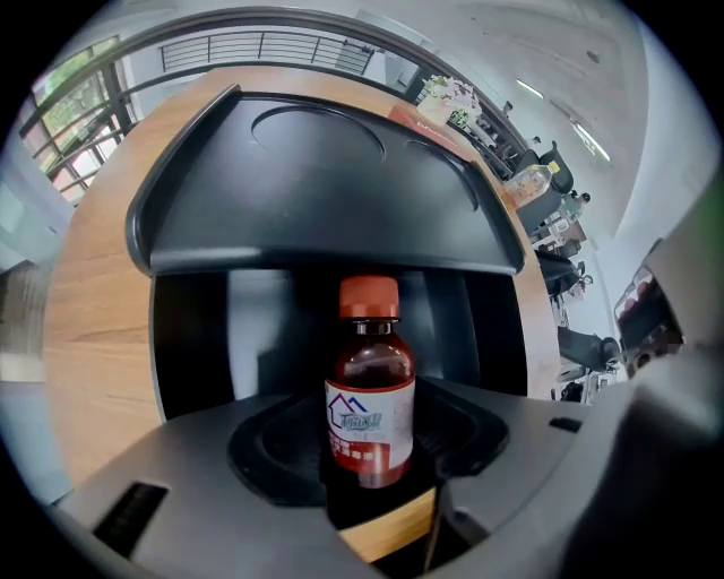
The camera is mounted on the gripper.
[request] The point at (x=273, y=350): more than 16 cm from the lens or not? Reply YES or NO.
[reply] NO
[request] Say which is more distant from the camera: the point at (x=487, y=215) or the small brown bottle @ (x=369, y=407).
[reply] the point at (x=487, y=215)
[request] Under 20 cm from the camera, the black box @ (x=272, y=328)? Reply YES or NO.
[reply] YES
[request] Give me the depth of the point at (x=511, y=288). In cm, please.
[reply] 13.3 cm
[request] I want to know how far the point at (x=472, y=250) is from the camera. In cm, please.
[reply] 10.3 cm
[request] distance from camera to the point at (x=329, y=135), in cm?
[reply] 8.3 cm
